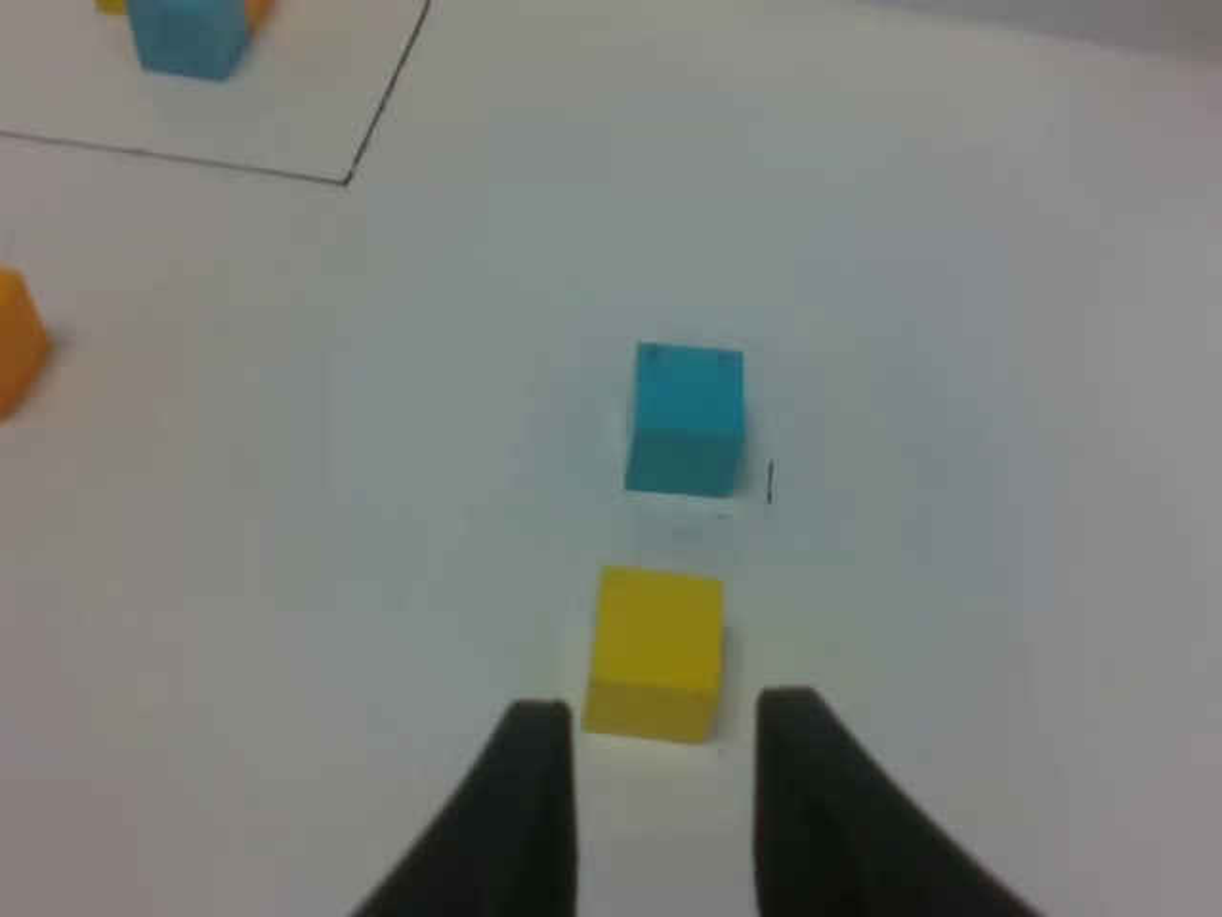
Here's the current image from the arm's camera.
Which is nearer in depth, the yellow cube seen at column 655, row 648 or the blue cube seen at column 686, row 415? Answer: yellow cube
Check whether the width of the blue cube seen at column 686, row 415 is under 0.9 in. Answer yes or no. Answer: no
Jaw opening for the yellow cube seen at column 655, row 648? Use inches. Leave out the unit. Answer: 1.5
